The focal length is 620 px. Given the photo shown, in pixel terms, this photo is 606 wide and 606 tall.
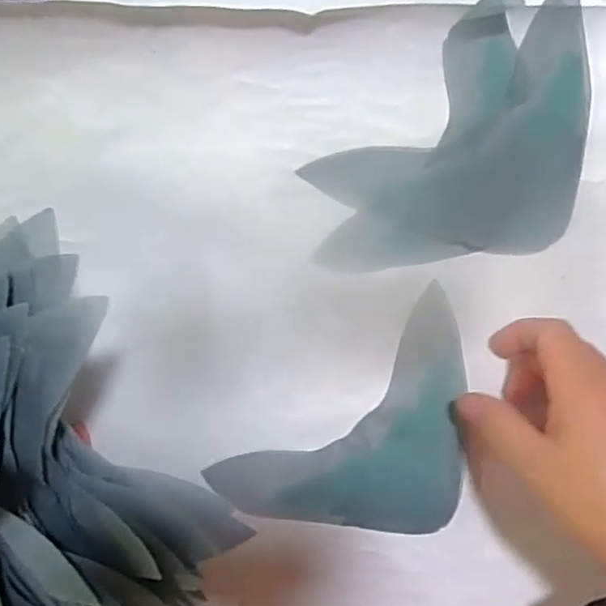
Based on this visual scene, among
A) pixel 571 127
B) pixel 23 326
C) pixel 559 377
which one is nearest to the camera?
pixel 23 326

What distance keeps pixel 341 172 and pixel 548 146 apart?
12.0 centimetres

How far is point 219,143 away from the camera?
350 mm

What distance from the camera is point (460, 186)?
1.183ft

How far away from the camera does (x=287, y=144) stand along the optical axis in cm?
35.3

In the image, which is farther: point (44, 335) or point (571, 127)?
point (571, 127)

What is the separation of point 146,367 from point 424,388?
6.61 inches

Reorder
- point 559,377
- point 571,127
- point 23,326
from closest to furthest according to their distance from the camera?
point 23,326 → point 559,377 → point 571,127

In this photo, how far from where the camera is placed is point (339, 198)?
36.1cm

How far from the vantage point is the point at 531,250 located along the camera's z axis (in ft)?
1.21

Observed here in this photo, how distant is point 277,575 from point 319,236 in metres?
0.20

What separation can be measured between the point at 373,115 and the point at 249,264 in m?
0.11

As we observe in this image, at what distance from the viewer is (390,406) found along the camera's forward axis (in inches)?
14.66

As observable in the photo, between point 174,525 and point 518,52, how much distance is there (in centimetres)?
30.7

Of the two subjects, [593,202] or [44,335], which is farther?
[593,202]

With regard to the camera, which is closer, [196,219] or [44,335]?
[44,335]

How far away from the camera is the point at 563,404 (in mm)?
306

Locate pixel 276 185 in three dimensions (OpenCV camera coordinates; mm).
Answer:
(-15, -69, 361)

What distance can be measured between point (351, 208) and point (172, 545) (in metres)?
0.20

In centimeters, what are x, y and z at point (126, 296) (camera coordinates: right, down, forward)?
(-10.5, -0.4, 36.8)

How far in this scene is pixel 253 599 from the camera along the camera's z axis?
378 mm

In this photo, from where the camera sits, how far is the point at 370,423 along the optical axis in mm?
373

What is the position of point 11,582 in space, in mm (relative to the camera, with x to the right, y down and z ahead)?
(-132, 126, 285)
